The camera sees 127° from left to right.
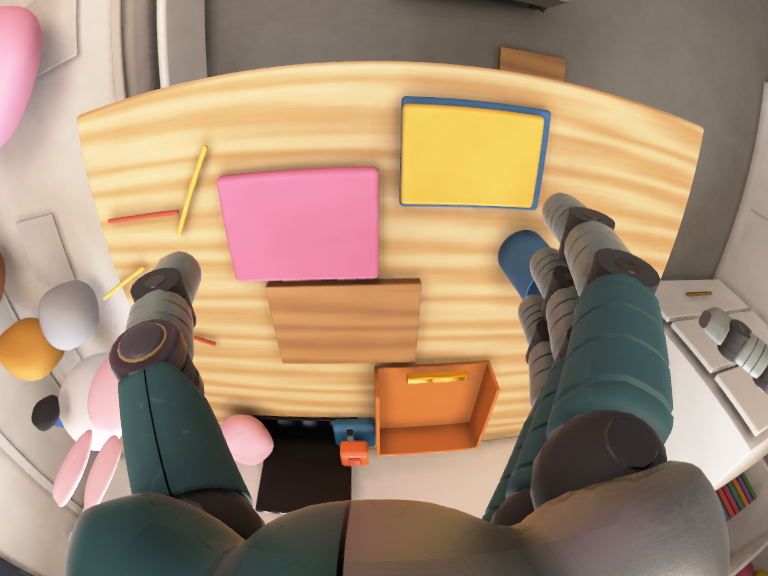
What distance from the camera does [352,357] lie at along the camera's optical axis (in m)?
0.647

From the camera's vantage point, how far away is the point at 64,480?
439 mm

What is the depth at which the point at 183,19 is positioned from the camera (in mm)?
645

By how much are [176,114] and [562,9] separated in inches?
50.13

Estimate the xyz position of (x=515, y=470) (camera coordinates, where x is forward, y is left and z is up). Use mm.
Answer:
(94, -42, -58)

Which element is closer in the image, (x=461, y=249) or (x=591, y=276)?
(x=591, y=276)

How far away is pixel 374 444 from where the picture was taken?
80.7 cm

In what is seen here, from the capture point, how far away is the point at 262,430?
2.319ft

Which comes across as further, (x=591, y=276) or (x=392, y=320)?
(x=392, y=320)

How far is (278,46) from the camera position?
913 millimetres

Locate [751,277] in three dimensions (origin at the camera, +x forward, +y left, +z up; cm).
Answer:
(119.6, -212.6, 6.1)

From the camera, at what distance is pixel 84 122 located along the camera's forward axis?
1.247 feet

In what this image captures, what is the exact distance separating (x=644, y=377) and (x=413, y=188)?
1.409 feet

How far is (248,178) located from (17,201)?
40.47 inches

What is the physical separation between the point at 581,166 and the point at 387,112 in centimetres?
32.2

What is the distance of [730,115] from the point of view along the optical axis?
974 mm

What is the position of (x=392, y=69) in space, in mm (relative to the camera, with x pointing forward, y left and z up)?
(400, -11, 291)

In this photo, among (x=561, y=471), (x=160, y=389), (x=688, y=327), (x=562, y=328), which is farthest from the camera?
(x=688, y=327)

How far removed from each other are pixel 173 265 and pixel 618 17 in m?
1.587

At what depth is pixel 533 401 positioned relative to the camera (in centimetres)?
16.3

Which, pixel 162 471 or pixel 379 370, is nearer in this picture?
pixel 162 471

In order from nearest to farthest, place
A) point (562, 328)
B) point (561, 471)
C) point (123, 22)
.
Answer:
point (561, 471) < point (562, 328) < point (123, 22)

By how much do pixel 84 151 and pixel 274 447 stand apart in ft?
2.552
